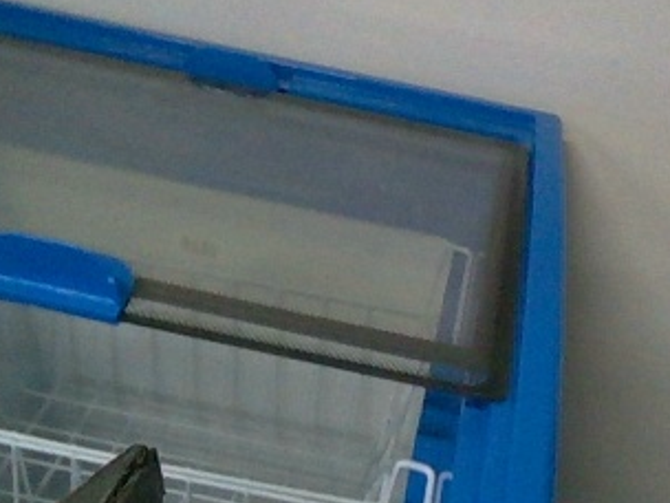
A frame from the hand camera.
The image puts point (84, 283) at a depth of 47.7 cm.
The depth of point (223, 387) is 81.6 cm.
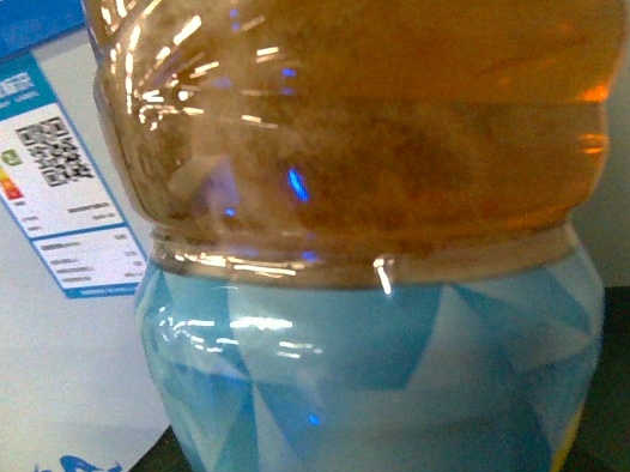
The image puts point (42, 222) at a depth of 22.4 cm.
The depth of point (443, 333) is 8.3 cm.
